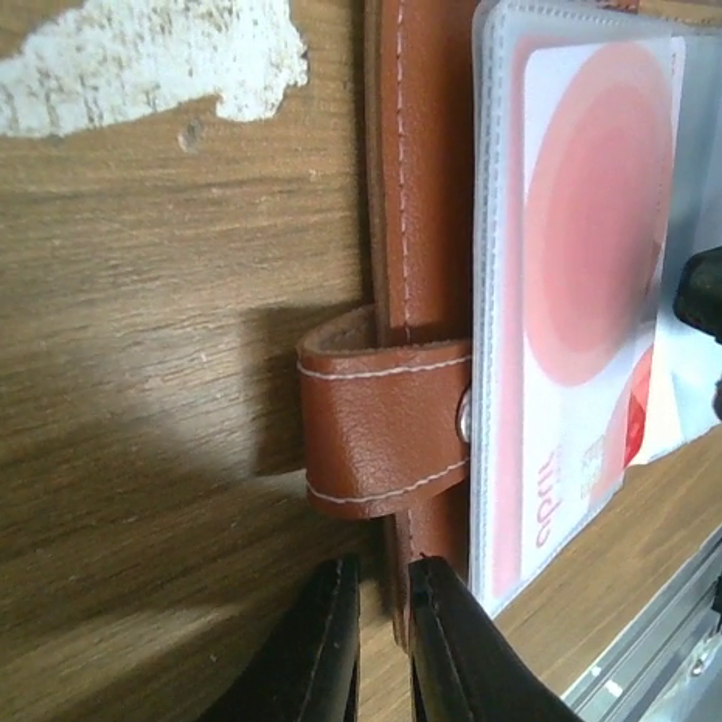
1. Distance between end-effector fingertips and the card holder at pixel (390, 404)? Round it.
I estimate 0.04 m.
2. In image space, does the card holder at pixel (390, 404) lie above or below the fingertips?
In the frame, the card holder at pixel (390, 404) is above the fingertips.
